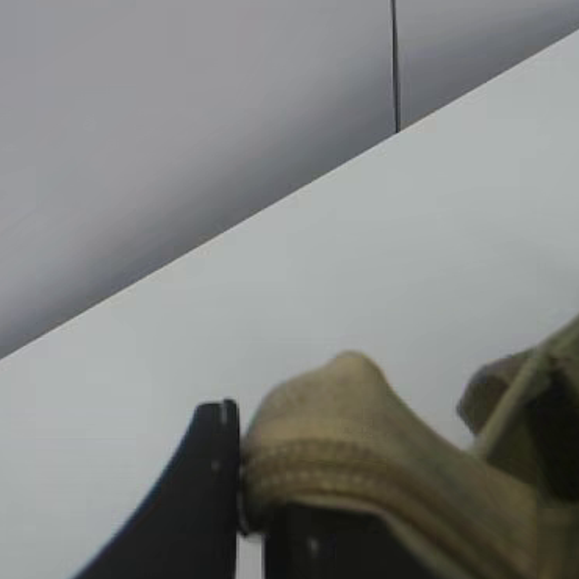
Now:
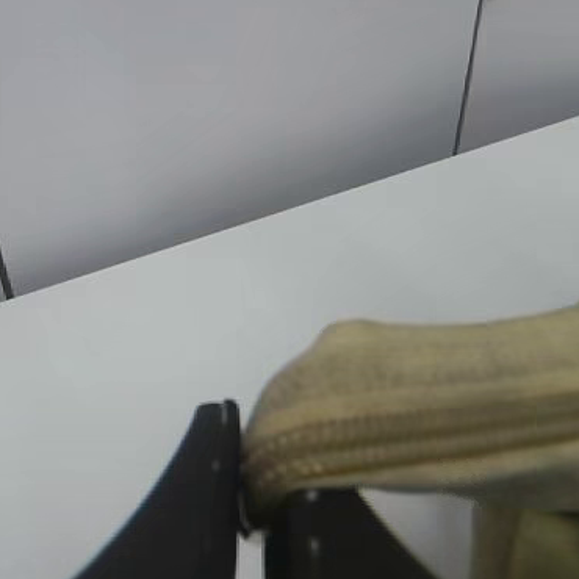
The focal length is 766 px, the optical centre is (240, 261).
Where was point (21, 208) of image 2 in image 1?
out of view
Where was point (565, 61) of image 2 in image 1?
[495, 5]
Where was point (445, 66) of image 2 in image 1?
[367, 38]
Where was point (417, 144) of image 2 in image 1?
[355, 125]
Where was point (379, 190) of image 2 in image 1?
[322, 185]
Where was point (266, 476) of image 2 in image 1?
on the gripper
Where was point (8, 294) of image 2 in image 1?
out of view
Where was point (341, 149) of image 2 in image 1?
[276, 147]
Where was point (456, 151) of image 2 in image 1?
[398, 122]
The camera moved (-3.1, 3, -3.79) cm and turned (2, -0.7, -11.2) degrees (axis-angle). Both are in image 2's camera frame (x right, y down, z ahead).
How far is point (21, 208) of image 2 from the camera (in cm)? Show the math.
In image 1: out of view, so can't triangulate
Estimated depth ≈ 48.3 cm
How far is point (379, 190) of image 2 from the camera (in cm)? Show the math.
In image 1: (322, 185)
Lens distortion: small
With the camera's turn undone = (322, 185) rotated by (-2, 0.7, 11.2) degrees = (342, 230)
Disparity in y = 230 − 190 = 40 px
Pixels from centre = 230 − 261 = -31 px
Depth = (focal length × move down − pixels from centre × move ahead) / disparity = (766 × 3 − (-31) × (-3.79)) / 40 = (2298 − 117.49) / 40 = 2180.51 / 40 = 54.5 cm
